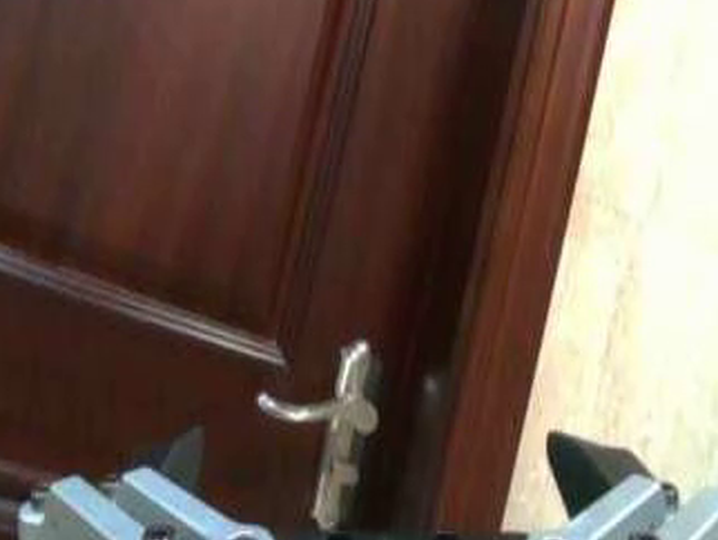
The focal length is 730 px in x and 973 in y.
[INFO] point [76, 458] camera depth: 25.8 in.
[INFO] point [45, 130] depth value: 24.9 in.
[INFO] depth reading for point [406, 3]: 28.3 in.
